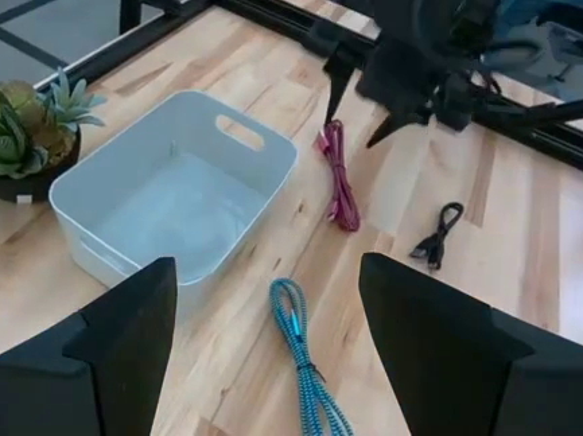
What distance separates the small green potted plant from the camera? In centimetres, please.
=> Around 33.8 cm.
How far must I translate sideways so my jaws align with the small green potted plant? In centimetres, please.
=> 18.0 cm to the left.
